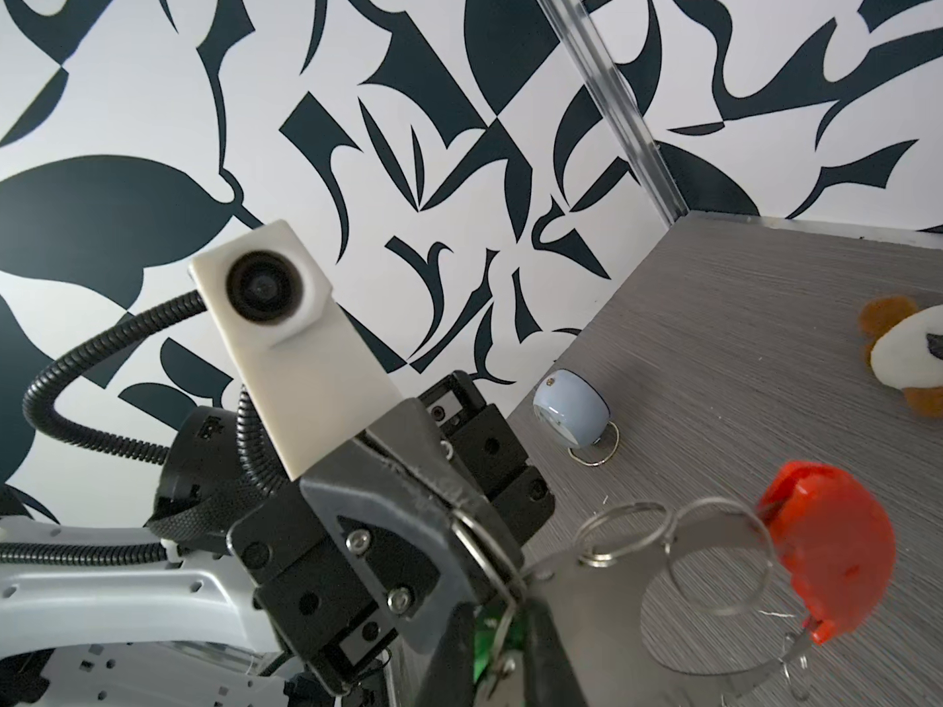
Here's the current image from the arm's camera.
Question: A mislabeled point sits on the keys located at (489, 647) although it was supposed to mark the red curved segment located at (823, 561). Is the mistake an offset to the right or left?
A. left
B. right
Answer: A. left

Question: If the gripper were lined up over the keys located at (489, 647) but meant to reach the brown-and-white plush located at (932, 356), which way should it shift in the image, left or right?
A. left
B. right
Answer: B. right

Question: With one ping from a sonar on the camera, would it pick up the echo off the red curved segment located at (823, 561) after the one off the brown-and-white plush located at (932, 356)?
A. no
B. yes
Answer: A. no

Question: Measuring in pixels up from the bottom edge of the photo, is the brown-and-white plush located at (932, 356) at a lesser height than the keys located at (489, 647)?
A. no
B. yes
Answer: A. no

